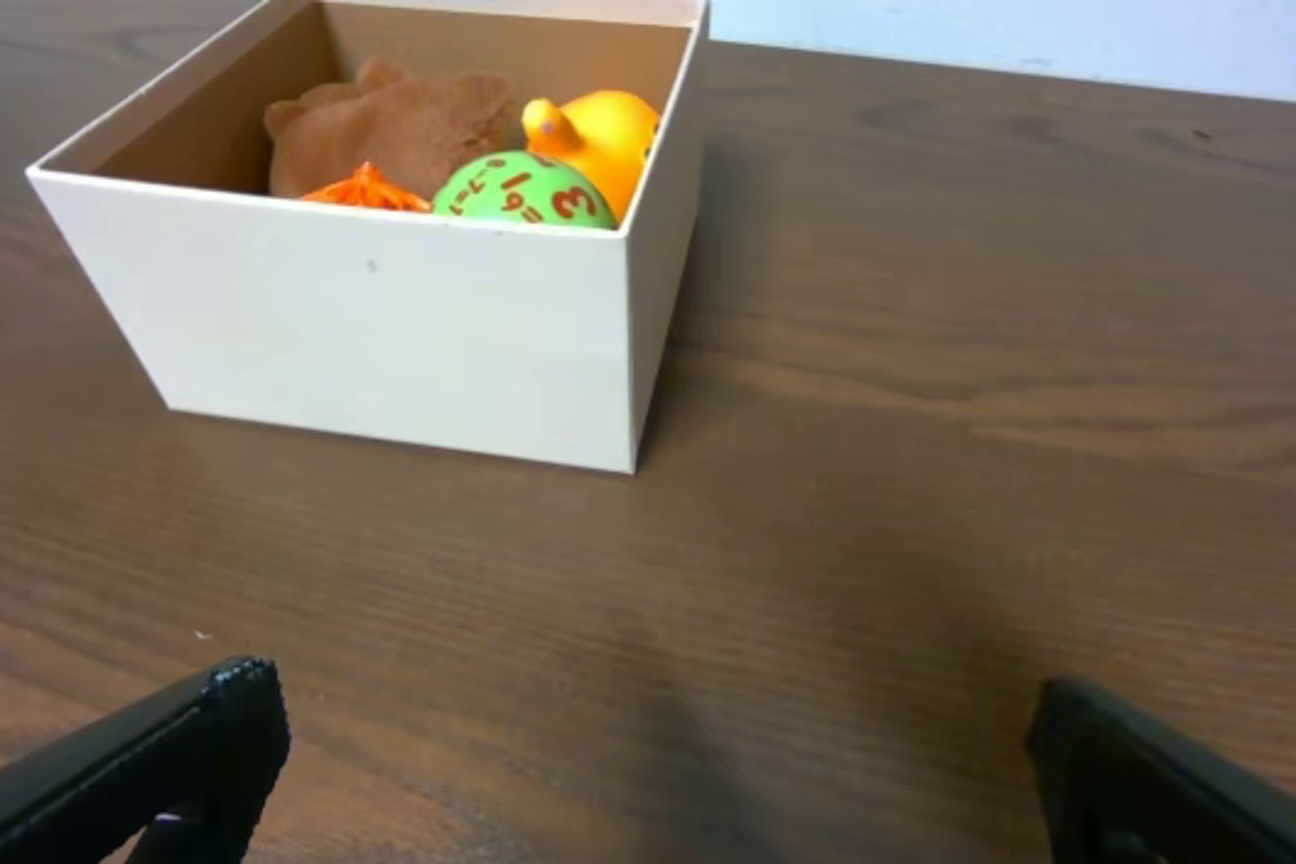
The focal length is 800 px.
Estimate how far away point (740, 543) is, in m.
0.270
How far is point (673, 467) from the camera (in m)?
0.292
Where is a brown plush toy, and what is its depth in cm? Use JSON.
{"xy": [408, 123], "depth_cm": 31.5}
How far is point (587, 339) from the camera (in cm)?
24.2
